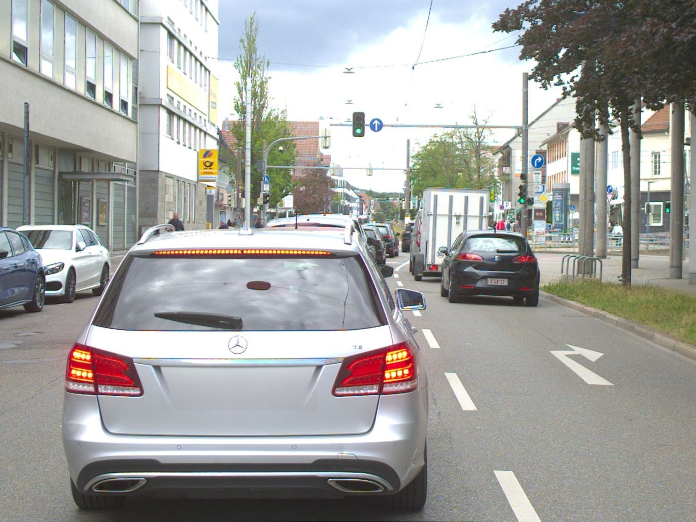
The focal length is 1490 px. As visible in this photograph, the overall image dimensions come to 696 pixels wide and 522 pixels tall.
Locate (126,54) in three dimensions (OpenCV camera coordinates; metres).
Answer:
(-8.01, -7.41, 53.82)

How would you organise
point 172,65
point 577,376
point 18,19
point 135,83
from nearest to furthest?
point 577,376, point 18,19, point 135,83, point 172,65

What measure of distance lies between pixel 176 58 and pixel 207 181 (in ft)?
43.5

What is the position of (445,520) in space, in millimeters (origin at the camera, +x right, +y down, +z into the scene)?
(500, 1324, 7642)

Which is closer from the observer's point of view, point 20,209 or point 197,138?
point 20,209

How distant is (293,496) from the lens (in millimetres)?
6683

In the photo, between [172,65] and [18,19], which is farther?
[172,65]

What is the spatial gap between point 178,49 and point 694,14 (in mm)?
47005

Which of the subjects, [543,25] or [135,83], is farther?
[135,83]

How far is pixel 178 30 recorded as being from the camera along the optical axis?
6620cm

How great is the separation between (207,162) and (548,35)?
1873 inches

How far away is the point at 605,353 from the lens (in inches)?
739

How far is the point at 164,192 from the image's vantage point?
214 ft

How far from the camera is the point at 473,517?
26.0 ft

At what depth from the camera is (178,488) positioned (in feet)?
22.1

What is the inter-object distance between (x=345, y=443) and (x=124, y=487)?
1.02 metres

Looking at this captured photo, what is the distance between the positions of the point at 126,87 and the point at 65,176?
23.6 feet

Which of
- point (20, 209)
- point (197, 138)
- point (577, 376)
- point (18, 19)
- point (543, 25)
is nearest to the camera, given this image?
point (577, 376)

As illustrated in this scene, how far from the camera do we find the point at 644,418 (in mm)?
12378

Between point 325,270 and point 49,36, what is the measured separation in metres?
35.8

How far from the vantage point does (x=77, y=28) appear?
45.2m

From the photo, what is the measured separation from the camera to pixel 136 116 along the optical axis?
54838mm

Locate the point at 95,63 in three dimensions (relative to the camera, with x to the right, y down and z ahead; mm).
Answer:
(-8143, -6331, 48155)
